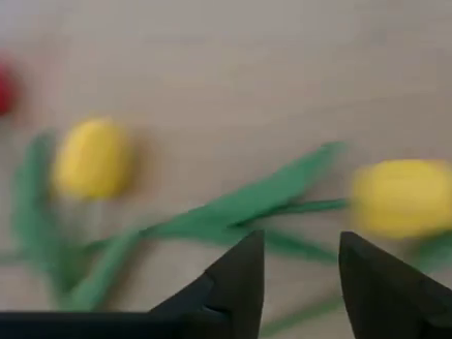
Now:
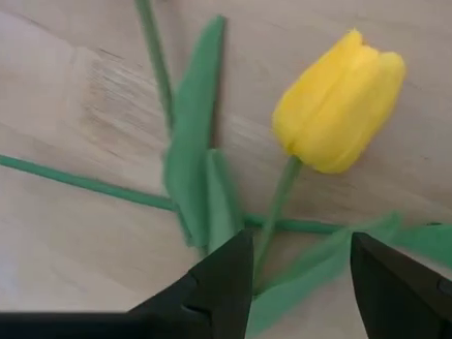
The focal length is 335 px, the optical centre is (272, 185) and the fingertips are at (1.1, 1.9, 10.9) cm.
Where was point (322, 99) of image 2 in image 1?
[80, 157]
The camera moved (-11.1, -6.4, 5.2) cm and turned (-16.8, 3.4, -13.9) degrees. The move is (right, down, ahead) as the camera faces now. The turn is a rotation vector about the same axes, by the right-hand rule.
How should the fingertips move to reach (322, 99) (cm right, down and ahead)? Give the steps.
Same point in image 1: (80, 157)
Lens distortion: small
Corrected for the turn = (80, 157) rotated by (16.8, -3.4, 13.9) degrees = (59, -6)
Disparity in x = 59 - 322 = -263 px
Pixels from centre = 59 - 272 = -213 px
Depth = (focal length * move right - pixels from centre * move ahead) / disparity = (335 * (-11.1) - (-213) * 5.2) / (-263) = (-3718.5 - (-1107.6)) / (-263) = -2610.9 / (-263) = 9.9 cm
Right of the camera = (x - centre x) * depth / focal length = (322 - 272) * 9.9 / 335 = 1.5 cm
Down from the camera = (y - centre y) * depth / focal length = (99 - 185) * 9.9 / 335 = -2.5 cm
Offset = (right, down, depth) - fingertips = (1.5, -2.5, 9.9) - (1.1, 1.9, 10.9) = (0.4, -4.4, -1.0) cm
Would the fingertips close on that exact spot? no
